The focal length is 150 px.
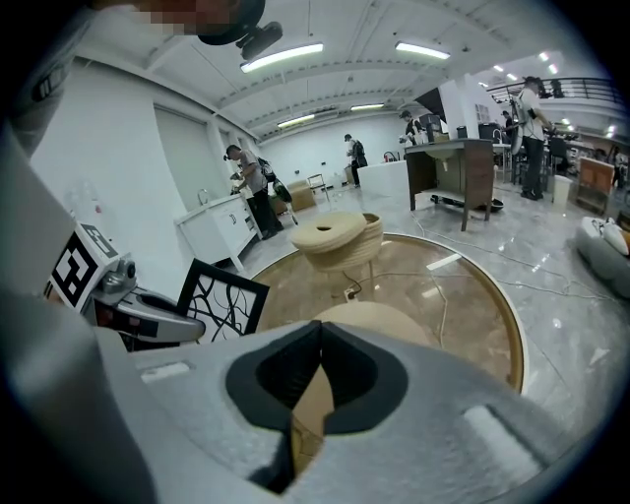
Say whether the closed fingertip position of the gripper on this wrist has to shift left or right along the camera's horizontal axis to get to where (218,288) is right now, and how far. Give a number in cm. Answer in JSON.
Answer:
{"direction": "left", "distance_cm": 12.1}

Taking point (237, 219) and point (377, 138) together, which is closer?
point (237, 219)

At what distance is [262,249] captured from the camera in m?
2.02

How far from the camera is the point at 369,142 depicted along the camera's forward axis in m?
4.39

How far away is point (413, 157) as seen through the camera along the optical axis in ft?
4.50

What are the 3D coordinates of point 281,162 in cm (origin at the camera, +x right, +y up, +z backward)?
(-126.6, 289.1, -460.5)

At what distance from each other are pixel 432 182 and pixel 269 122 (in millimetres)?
4605

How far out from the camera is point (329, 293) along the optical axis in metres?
0.55

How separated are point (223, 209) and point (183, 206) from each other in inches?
21.94

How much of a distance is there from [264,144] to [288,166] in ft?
3.92

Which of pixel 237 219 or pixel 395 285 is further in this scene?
pixel 237 219

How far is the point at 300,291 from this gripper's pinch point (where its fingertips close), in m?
0.44

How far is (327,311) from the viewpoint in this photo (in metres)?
0.55

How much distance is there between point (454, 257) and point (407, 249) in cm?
13.2

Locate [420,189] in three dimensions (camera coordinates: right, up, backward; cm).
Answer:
(126.6, 72.2, -156.6)

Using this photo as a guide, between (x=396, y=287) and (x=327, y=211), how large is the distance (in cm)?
249.9

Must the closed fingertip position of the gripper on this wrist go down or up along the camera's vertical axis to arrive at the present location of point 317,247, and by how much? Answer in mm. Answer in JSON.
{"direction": "up", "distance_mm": 54}

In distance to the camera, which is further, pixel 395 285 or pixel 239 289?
pixel 395 285

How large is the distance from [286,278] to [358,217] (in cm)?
32.2

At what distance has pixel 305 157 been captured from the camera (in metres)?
4.55

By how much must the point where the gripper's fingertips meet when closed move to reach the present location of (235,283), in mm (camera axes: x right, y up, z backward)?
(-104, 6, -77)

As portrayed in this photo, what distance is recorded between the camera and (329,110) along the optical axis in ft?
12.56

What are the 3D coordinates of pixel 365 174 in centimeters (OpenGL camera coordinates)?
(109.2, 168.7, -316.0)

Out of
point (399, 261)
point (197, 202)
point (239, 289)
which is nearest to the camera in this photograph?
point (239, 289)

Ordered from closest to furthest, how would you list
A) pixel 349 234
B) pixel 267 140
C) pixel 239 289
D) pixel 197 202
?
pixel 239 289, pixel 349 234, pixel 197 202, pixel 267 140

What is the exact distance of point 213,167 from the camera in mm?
2334

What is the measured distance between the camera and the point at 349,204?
110.12 inches
